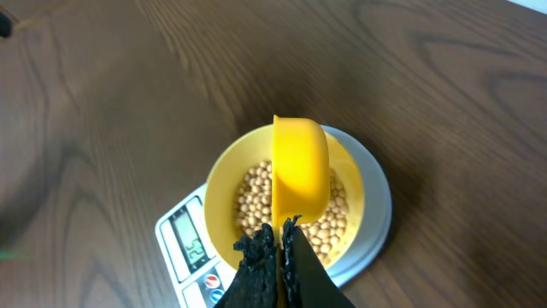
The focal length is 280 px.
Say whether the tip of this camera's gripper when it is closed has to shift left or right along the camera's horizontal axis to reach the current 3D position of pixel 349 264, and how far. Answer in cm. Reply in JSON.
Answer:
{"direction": "right", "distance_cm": 6.0}

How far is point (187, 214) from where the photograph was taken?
28.6cm

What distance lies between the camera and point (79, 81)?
49.5 centimetres

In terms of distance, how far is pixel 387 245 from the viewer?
240mm

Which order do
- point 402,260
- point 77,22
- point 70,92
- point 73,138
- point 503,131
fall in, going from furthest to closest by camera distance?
point 77,22 → point 70,92 → point 73,138 → point 503,131 → point 402,260

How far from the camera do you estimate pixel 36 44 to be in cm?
61.6

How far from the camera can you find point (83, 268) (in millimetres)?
314

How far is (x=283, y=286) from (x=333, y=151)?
0.158m

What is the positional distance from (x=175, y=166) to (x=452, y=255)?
30.0 centimetres

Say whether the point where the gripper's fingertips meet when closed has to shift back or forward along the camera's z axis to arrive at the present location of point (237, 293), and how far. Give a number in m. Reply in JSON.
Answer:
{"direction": "back", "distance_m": 0.034}

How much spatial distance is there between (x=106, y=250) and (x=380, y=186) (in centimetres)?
30.5

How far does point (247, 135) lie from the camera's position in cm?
24.2

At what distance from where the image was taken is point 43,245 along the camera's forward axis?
13.61 inches

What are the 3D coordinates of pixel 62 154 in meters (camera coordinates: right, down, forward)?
(-0.315, 0.003, 0.415)

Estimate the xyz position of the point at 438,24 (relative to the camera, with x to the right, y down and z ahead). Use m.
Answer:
(0.206, -0.157, 0.337)

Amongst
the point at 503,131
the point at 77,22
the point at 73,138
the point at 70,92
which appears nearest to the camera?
the point at 503,131

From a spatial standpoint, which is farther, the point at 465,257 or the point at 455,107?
the point at 455,107

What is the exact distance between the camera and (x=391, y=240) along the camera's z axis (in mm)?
241

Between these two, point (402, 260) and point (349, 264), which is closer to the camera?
point (349, 264)

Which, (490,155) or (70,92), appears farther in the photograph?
(70,92)

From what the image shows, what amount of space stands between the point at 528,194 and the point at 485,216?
40 millimetres

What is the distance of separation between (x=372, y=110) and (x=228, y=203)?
0.186 metres

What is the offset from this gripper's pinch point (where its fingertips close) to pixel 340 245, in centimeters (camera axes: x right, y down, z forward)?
(4.9, 3.1, 10.1)

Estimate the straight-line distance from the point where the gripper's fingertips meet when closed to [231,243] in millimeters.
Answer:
126

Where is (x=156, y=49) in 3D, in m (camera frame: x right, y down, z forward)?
(-0.197, -0.178, 0.476)

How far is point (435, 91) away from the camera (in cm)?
29.6

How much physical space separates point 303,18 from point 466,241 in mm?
347
